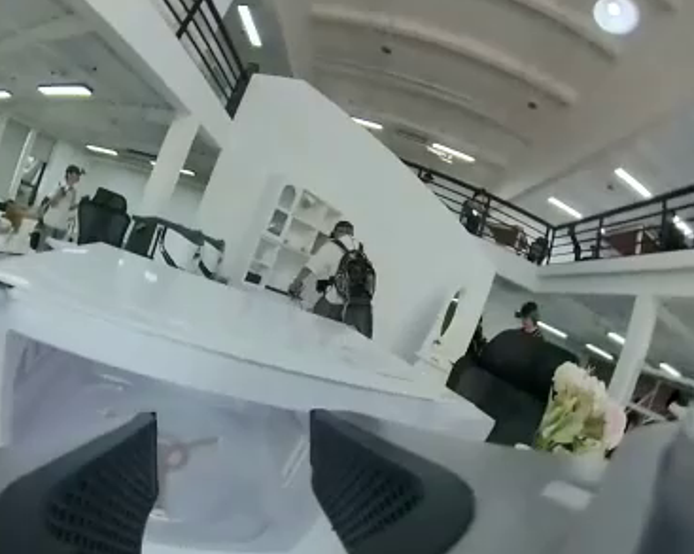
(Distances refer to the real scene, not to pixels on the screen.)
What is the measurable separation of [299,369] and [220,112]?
381.7 cm

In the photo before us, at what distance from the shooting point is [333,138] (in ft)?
11.09

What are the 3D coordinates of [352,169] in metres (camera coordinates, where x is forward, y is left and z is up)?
(3.437, -0.110, 1.285)

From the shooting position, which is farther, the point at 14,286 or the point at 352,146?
the point at 352,146

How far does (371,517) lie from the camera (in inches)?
2.67

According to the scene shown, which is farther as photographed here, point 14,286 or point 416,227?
point 416,227

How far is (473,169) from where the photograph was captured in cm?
592.6

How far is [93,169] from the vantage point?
3.50m

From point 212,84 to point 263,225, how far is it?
1.99 m

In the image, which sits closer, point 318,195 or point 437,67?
point 318,195

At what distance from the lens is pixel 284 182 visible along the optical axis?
2.90 metres

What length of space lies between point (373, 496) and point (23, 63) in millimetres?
4438

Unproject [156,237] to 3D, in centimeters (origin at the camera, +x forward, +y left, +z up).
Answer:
(205.4, 159.4, 36.0)

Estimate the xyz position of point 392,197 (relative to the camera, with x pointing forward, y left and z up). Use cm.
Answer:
(360.2, -57.6, 95.9)

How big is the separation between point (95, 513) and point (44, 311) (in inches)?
4.68

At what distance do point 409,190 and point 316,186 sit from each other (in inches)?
47.06

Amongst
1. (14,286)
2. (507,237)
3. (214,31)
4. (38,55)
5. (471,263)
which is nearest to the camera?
(14,286)

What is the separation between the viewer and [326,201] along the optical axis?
326.4 cm

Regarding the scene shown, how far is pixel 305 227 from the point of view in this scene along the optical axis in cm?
313.0

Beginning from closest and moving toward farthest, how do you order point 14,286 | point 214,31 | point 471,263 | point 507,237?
point 14,286 → point 214,31 → point 471,263 → point 507,237

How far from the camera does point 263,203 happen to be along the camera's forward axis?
289.3 centimetres

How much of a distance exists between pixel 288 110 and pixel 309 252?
184.0 centimetres

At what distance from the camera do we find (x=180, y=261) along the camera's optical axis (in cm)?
222.4
